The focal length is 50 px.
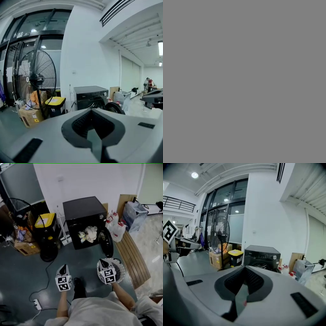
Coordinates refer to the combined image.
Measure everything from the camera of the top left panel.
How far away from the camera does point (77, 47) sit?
1.421 metres

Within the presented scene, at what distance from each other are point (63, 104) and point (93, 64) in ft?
4.621

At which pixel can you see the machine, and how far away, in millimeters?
[91,94], 779 millimeters

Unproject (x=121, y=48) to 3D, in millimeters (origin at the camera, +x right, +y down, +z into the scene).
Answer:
(1799, -1567, 1810)

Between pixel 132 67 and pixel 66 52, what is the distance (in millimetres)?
4297

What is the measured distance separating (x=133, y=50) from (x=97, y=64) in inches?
99.73

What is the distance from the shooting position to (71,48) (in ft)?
4.519

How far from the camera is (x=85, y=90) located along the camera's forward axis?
91.0 centimetres

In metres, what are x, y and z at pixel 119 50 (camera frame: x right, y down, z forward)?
(1.729, -1.534, 1.892)

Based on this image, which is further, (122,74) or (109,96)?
(122,74)

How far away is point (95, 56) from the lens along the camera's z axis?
1594mm

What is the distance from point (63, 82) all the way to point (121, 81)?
8.957 ft

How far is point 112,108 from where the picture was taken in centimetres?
66.7

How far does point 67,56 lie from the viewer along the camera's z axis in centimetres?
136.8

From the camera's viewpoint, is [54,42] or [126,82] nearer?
[54,42]

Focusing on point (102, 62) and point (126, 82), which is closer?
point (102, 62)

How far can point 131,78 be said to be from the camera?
2626 millimetres

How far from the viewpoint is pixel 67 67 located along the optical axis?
139.1 centimetres
